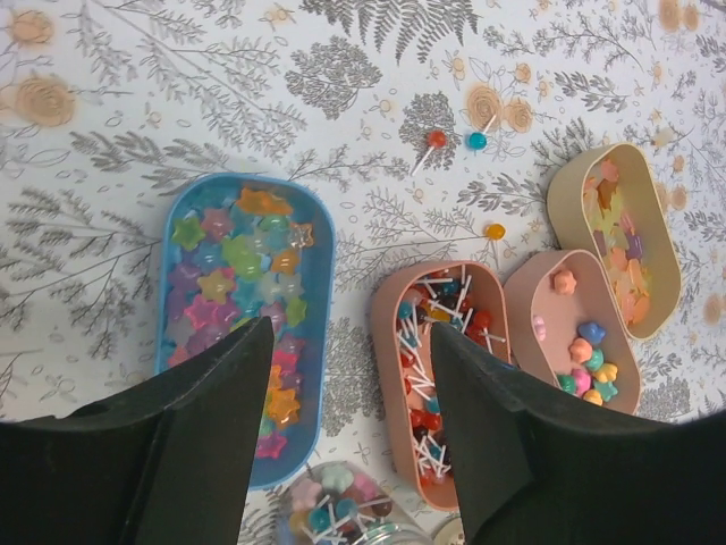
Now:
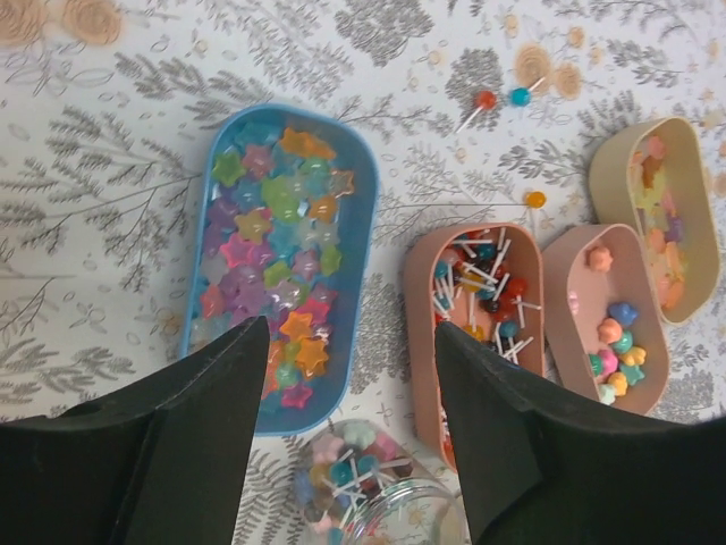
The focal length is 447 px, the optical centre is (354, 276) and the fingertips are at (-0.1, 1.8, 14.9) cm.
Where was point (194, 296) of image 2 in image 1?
[161, 360]
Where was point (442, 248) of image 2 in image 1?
[406, 288]
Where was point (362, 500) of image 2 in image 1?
[343, 543]
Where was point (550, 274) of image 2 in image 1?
[514, 304]
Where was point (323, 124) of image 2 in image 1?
[276, 184]
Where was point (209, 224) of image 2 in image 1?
[171, 289]
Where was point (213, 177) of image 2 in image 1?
[174, 242]
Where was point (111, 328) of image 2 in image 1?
[82, 396]
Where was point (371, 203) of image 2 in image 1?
[330, 253]
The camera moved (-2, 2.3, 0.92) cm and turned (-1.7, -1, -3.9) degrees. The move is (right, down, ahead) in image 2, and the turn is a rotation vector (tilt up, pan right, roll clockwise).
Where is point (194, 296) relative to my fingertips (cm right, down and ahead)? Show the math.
Match in image 1: (161, 360)
Lens distortion: small
Corrected for the turn = (161, 360) rotated by (1.7, 1, 3.9) degrees = (166, 333)
Shift in y = 333 - 296 = 37 px
Pixels from centre = 333 - 276 = 57 px
Depth = (focal length * move down - pixels from centre * move ahead) / shift = (447 * 2.3 - 57 * 0.92) / 37 = (1028.1 - 52.44) / 37 = 975.66 / 37 = 26.4 cm
Right of the camera = (x - centre x) * depth / focal length = (194 - 354) * 26.4 / 447 = -9.4 cm
Down from the camera = (y - centre y) * depth / focal length = (296 - 276) * 26.4 / 447 = 1.2 cm
From the fingertips = (right, down, depth) - fingertips = (-9.4, 1.2, 26.4) - (-0.1, 1.8, 14.9) = (-9.3, -0.6, 11.5) cm
Between the fingers? no
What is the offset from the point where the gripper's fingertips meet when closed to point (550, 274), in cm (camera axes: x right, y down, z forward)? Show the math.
Match in image 1: (514, 304)
Lens distortion: small
Corrected for the turn = (514, 304) rotated by (1.7, 1, 3.9) degrees = (521, 302)
Shift in x = 521 - 550 = -29 px
Pixels from centre = 521 - 354 = 167 px
Depth = (focal length * move right - pixels from centre * move ahead) / shift = (447 * (-2) - 167 * 0.92) / (-29) = (-894 - 153.64) / (-29) = -1047.64 / (-29) = 36.1 cm
Right of the camera: about 16.1 cm
Down from the camera: about -0.2 cm
From the fingertips = (right, down, depth) - fingertips = (16.1, -0.2, 36.1) - (-0.1, 1.8, 14.9) = (16.2, -2.0, 21.2) cm
Between the fingers? no
